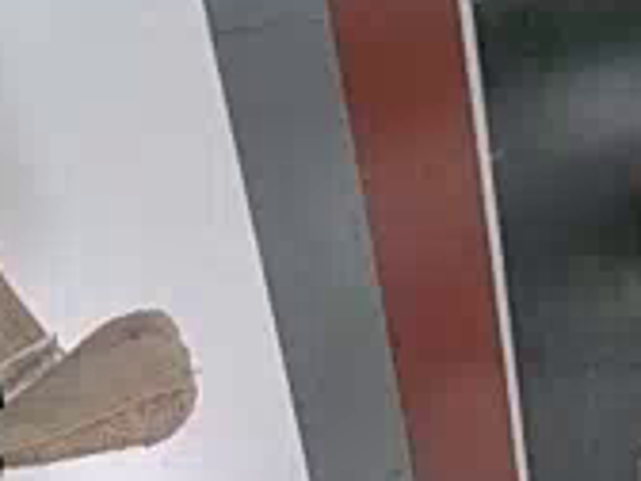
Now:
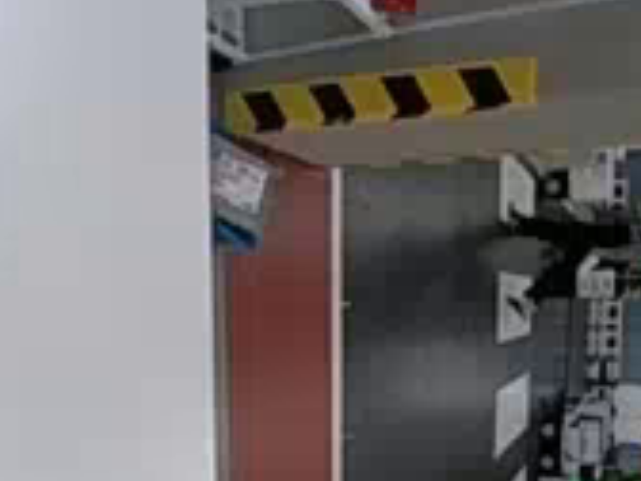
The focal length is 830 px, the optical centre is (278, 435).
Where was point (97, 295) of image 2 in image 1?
out of view
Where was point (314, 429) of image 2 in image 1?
[457, 153]
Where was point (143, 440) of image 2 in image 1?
out of view
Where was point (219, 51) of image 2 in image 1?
out of view
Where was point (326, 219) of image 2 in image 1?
out of view
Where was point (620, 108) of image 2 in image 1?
out of view
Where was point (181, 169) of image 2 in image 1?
out of view
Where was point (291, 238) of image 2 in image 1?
out of view
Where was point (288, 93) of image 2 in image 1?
out of view
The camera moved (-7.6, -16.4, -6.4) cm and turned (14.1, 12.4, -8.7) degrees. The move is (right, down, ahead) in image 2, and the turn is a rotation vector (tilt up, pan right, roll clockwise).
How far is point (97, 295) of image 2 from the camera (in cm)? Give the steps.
Match in image 1: out of view, so can't triangulate
Depth by eye ≈ 41.7 cm
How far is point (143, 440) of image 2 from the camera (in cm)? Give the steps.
Match in image 1: out of view, so can't triangulate
Depth by eye ≈ 46.2 cm
